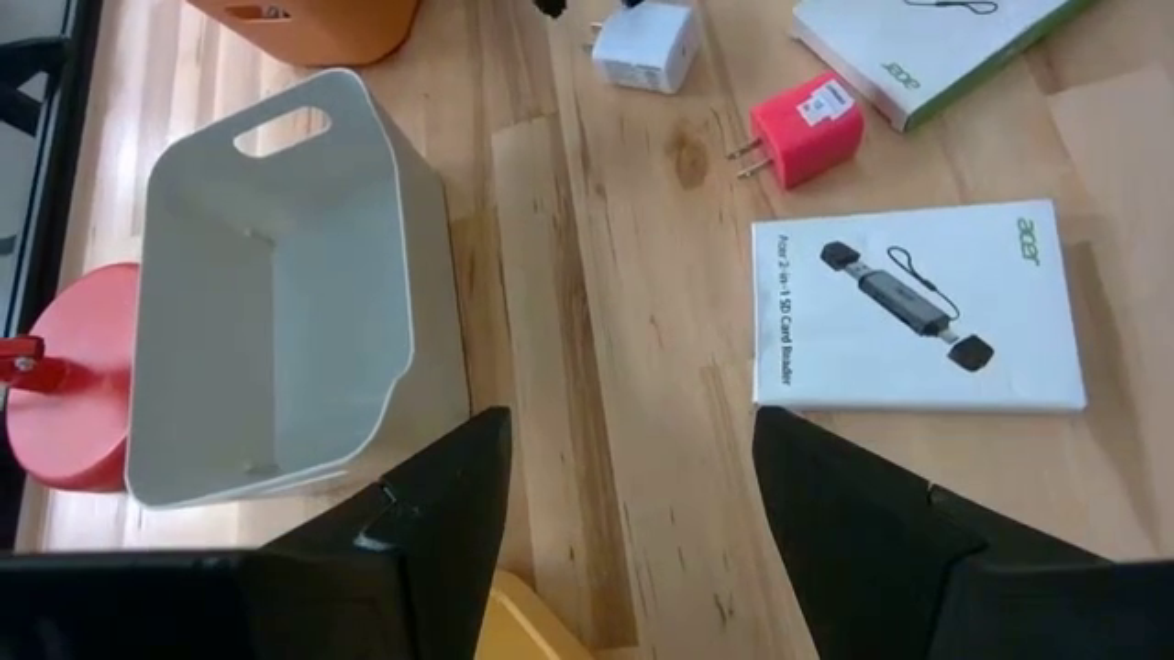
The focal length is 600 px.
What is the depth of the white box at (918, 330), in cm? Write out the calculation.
Real span ≈ 8.4 cm
Edge pixels: (917, 211), (920, 407)
Apparent span = √((920 - 917)² + (407 - 211)²) = 196 px
Distance = focal length · real span / apparent span = 600 · 8.4 / 196 = 25.7 cm
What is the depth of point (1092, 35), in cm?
26.6
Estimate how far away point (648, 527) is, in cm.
26.6
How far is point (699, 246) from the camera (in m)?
0.30
